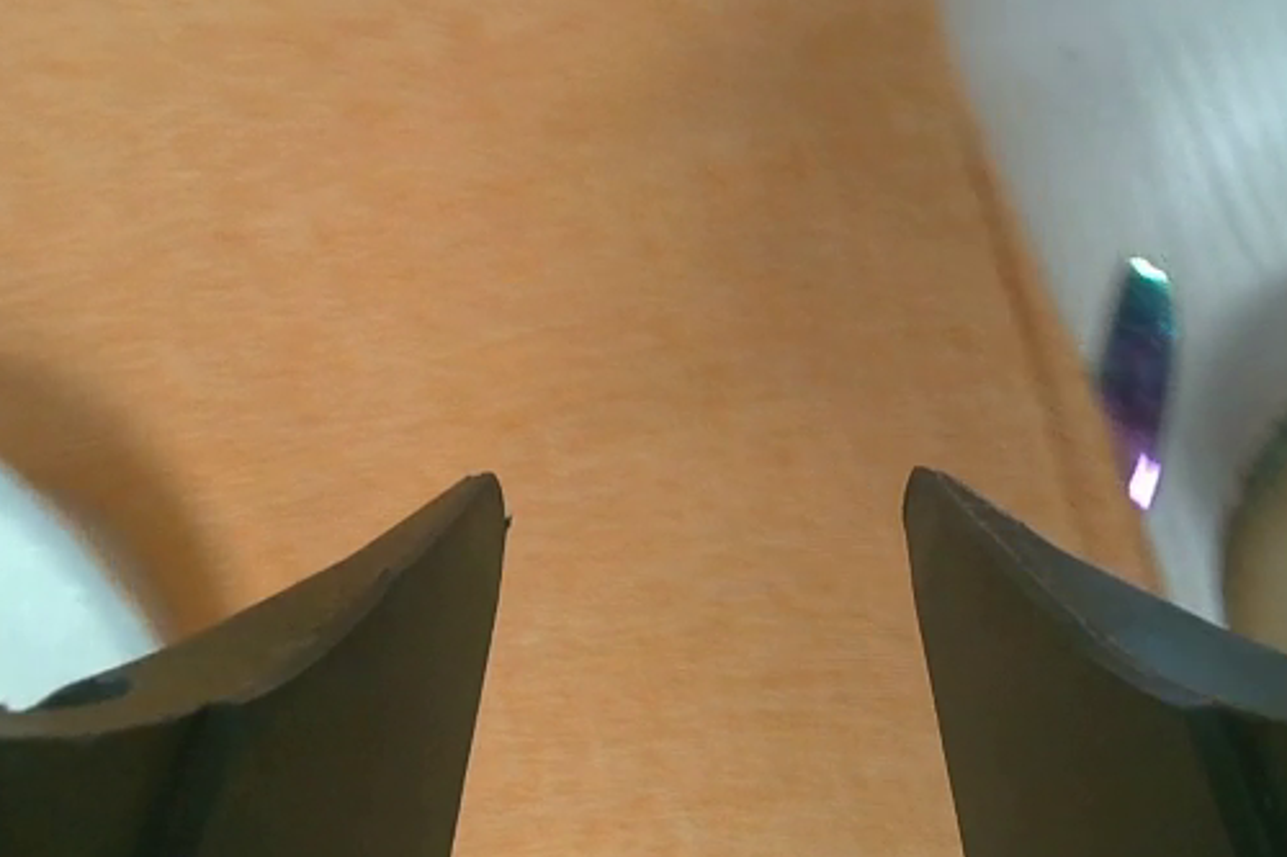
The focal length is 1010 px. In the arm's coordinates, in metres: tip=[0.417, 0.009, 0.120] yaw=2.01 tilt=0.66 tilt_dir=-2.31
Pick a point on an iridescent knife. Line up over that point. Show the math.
Iridescent knife: at (1133, 371)
Going straight down, the gripper lands at: (824, 342)
Offset right in the image ~ 0.070 m
Offset up in the image ~ -0.004 m
Image right, in the arm's axes = (cos(yaw), sin(yaw)) = (cos(2.01), sin(2.01)) = (-0.425, 0.905)
Image up, in the arm's axes = (-sin(yaw), cos(yaw)) = (-0.905, -0.425)
Move = offset right * image right + offset up * image up = 0.070 * (-0.425, 0.905) + (-0.004) * (-0.905, -0.425) = (-0.026, 0.065) m
Goal = tip + move = (0.417, 0.009) + (-0.026, 0.065) = (0.391, 0.074) m
Distance to move = sqrt((-0.026)**2 + 0.065**2) = 0.070 m
Lined up before the move (within 0.02 m)? 0.070 >= 0.02, so no
